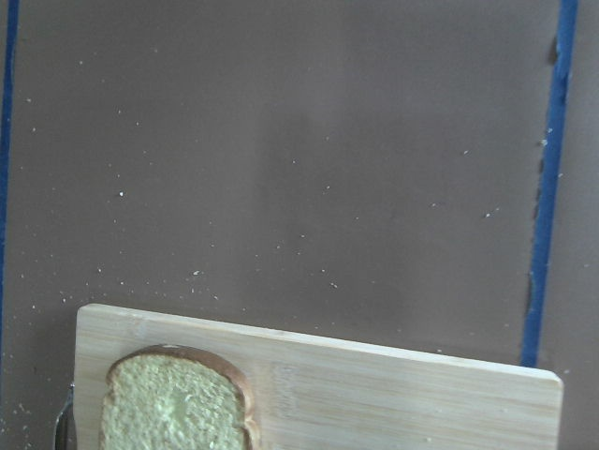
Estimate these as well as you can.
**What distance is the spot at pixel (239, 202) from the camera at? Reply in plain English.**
Maybe 31.4 cm.

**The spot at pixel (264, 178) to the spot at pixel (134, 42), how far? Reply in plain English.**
14.3 cm or so.

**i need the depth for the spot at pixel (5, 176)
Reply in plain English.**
Depth: 35.3 cm.

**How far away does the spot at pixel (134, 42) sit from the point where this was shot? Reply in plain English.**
Roughly 32.2 cm from the viewpoint.

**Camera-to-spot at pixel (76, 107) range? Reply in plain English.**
Approximately 33.5 cm.

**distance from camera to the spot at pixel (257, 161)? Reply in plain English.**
Around 30.9 cm.

